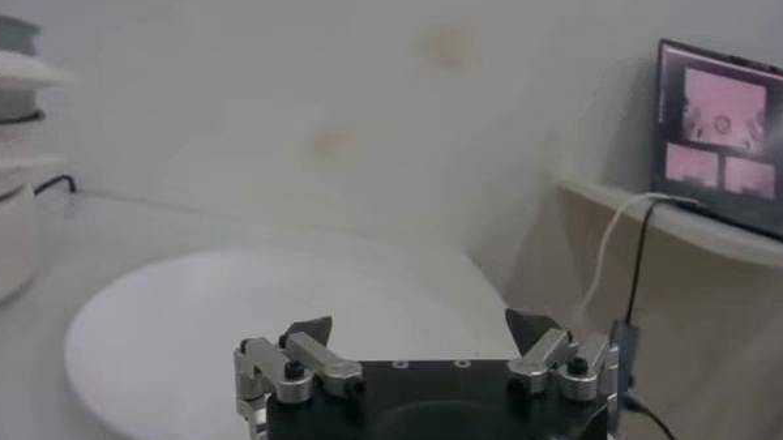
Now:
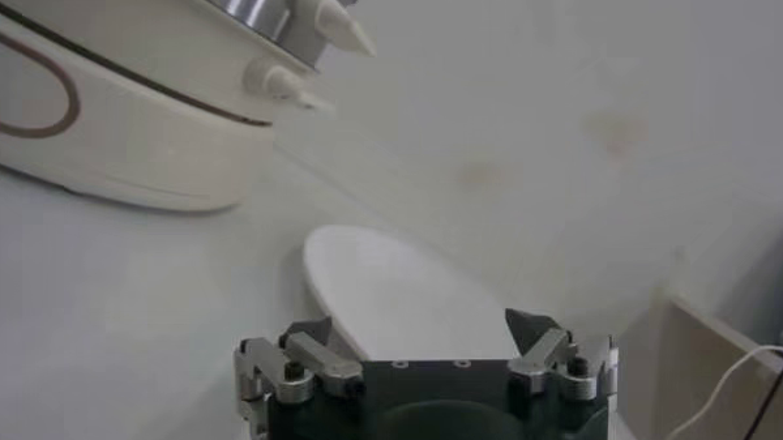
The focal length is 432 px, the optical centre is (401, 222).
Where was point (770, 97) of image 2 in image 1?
out of view
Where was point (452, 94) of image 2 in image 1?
[263, 73]
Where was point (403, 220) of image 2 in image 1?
[274, 216]
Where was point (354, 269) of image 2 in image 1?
[175, 307]
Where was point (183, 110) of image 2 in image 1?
out of view
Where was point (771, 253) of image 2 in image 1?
[630, 102]
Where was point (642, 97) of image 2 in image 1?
[450, 0]
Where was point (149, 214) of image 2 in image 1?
out of view
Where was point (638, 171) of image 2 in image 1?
[478, 75]
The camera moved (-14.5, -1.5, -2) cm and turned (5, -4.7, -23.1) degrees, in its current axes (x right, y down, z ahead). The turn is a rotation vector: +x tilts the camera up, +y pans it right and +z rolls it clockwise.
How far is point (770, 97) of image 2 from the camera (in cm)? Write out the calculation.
In image 1: out of view, so can't triangulate
Estimated depth ≈ 68.1 cm
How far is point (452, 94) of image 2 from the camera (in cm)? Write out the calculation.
In image 1: (263, 73)
Lens distortion: small
Corrected for the turn = (263, 73) rotated by (-5, 4.7, 23.1) degrees = (362, 82)
Shift in x = 362 - 452 = -90 px
Pixels from centre = 362 - 401 = -39 px
Depth = (focal length × move right - pixels from centre × move ahead) / shift = (432 × (-14.5) - (-39) × (-2)) / (-90) = (-6264 - 78) / (-90) = -6342 / (-90) = 70.5 cm
